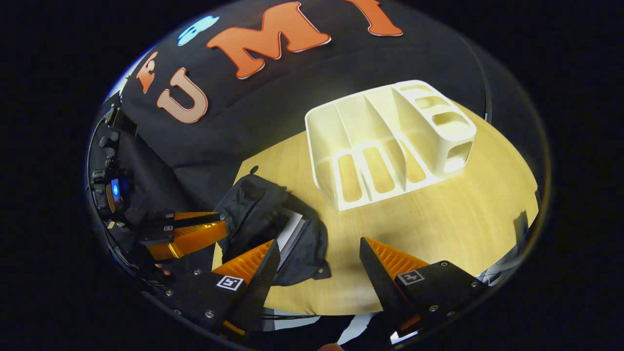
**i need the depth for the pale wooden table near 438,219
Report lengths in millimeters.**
~224 mm

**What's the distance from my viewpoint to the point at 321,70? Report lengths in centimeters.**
~41.2 cm

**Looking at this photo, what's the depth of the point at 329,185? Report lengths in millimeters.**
~341 mm

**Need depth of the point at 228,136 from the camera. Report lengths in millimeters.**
~640 mm

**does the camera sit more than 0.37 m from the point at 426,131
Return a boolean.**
false

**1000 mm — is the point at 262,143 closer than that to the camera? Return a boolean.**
true

